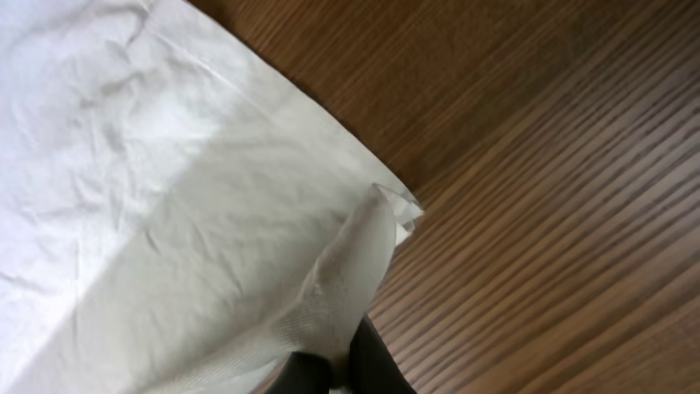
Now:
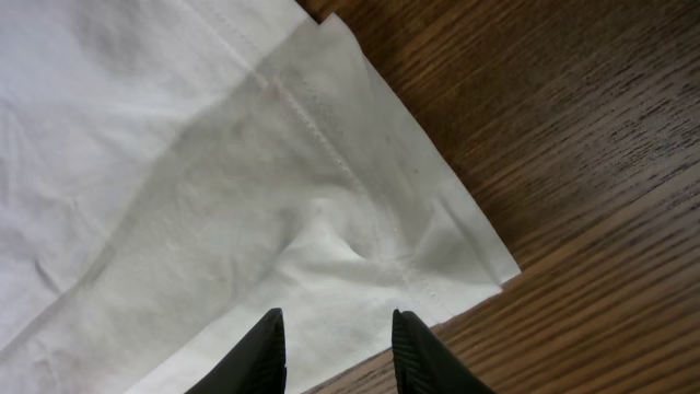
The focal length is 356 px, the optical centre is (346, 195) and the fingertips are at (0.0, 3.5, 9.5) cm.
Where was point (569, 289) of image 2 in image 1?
[455, 220]
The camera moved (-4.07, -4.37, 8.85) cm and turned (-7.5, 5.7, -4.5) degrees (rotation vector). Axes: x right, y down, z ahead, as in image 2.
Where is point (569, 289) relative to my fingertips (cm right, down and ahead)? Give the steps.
In image 1: (455, 220)
Lens distortion: small
With the camera's turn undone = (455, 220) rotated by (7.5, -5.7, 4.5) degrees = (417, 180)
Parallax in x = 417 − 569 = -152 px
Pixels from centre = 417 − 346 = 71 px
Depth = (focal length × move right − pixels from centre × move ahead) / parallax = (356 × (-4.07) − 71 × 8.85) / (-152) = (-1448.92 − 628.35) / (-152) = -2077.27 / (-152) = 13.7 cm
Right of the camera = (x − centre x) × depth / focal length = (569 − 346) × 13.7 / 356 = 8.6 cm
Down from the camera = (y − centre y) × depth / focal length = (289 − 195) × 13.7 / 356 = 3.6 cm
From the fingertips = (right, down, depth) − fingertips = (8.6, 3.6, 13.7) − (0.0, 3.5, 9.5) = (8.6, 0.1, 4.2) cm
Is that point where the fingertips would close? no
